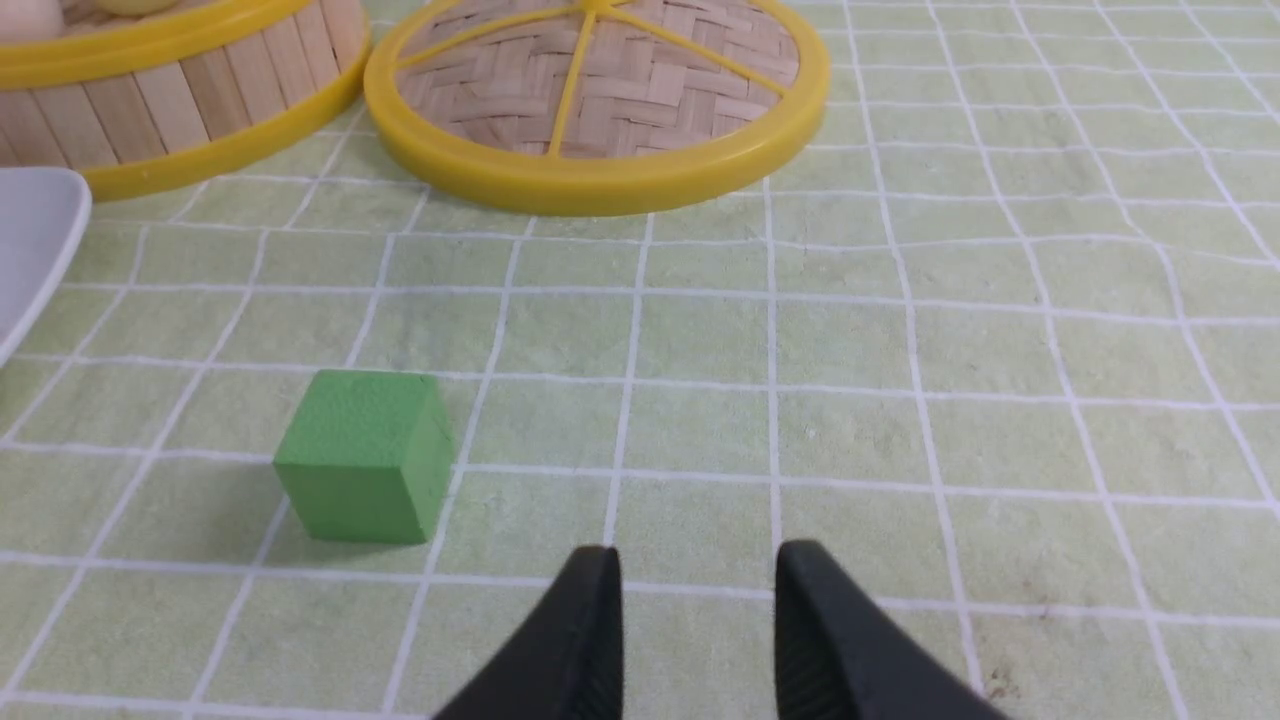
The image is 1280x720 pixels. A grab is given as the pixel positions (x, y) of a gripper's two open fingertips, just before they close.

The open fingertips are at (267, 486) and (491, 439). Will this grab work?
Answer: Yes

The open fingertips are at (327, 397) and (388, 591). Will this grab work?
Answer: Yes

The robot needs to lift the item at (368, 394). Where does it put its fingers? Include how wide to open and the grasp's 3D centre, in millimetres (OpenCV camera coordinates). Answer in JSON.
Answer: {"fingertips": [[267, 463], [497, 480]], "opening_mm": 70, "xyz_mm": [-81, 28, 267]}

